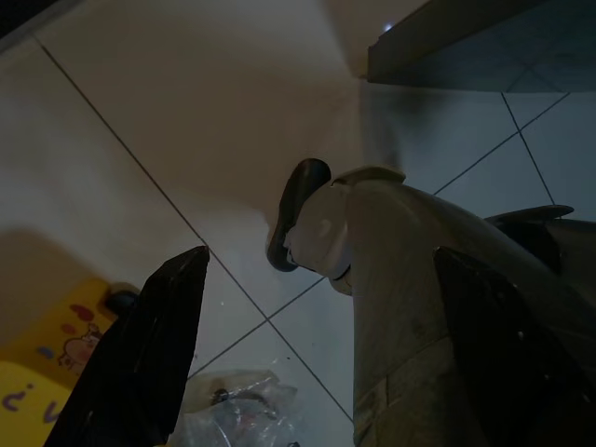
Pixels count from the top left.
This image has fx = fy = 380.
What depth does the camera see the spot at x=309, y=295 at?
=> About 26.2 in
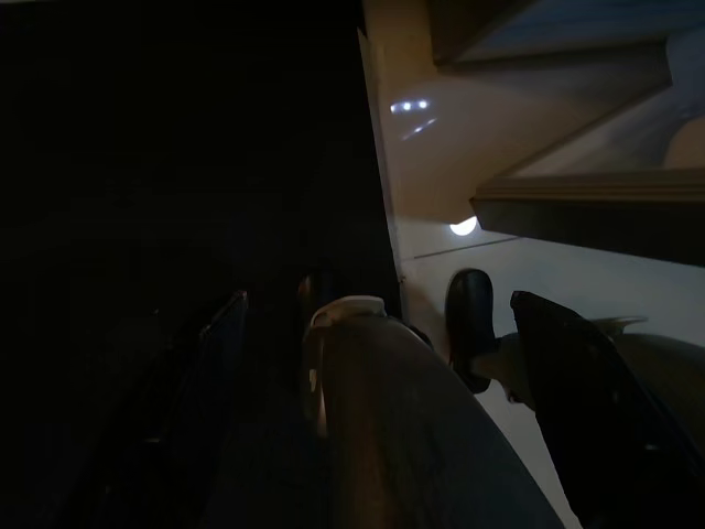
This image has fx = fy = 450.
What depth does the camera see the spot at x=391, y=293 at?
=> About 24.9 in
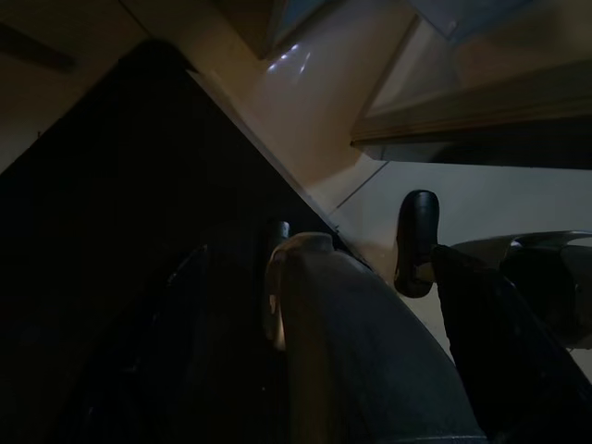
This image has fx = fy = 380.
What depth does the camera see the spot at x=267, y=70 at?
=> About 22.0 in
